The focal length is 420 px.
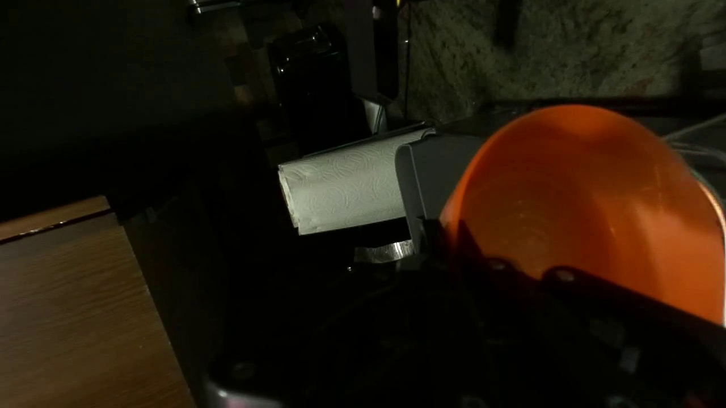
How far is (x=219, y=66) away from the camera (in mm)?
1594

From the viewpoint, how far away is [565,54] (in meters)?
0.422

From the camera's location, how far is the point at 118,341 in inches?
21.52

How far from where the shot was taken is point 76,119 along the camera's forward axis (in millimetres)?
1471

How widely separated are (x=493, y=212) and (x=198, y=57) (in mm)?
1639

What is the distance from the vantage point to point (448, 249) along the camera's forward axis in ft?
0.469

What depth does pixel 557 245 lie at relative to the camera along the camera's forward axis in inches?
7.76

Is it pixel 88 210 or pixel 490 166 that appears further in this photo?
pixel 88 210

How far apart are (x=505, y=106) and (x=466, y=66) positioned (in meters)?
0.097

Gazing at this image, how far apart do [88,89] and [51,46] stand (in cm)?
16.9

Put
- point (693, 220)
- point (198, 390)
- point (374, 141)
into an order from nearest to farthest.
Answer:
point (198, 390) < point (693, 220) < point (374, 141)

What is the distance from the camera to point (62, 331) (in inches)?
20.50

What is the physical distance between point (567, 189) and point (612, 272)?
1.70 inches

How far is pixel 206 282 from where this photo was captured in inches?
41.10

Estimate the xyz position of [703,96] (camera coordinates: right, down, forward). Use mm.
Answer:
(254, -82, 314)

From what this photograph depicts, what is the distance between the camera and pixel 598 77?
0.396m

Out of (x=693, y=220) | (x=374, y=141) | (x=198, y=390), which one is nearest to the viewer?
(x=198, y=390)

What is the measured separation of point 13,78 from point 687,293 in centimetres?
186.0

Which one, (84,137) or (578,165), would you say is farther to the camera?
(84,137)

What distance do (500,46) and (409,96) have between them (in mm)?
314

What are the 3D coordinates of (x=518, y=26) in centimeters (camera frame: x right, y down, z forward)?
(17.1, -20.3, 47.0)

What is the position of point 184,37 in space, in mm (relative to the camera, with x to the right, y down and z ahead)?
(-676, -625, 1543)
